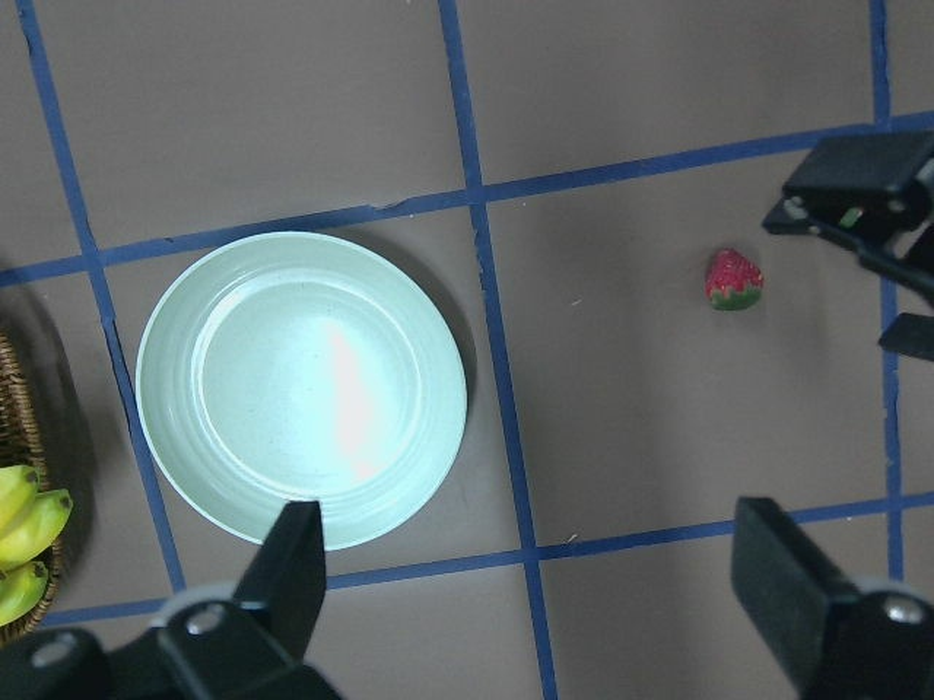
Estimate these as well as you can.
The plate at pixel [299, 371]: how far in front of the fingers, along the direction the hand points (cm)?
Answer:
Still 26 centimeters.
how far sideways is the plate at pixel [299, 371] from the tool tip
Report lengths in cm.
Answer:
That's 13 centimeters to the left.
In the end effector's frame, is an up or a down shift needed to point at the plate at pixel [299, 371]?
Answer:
Move the gripper down.
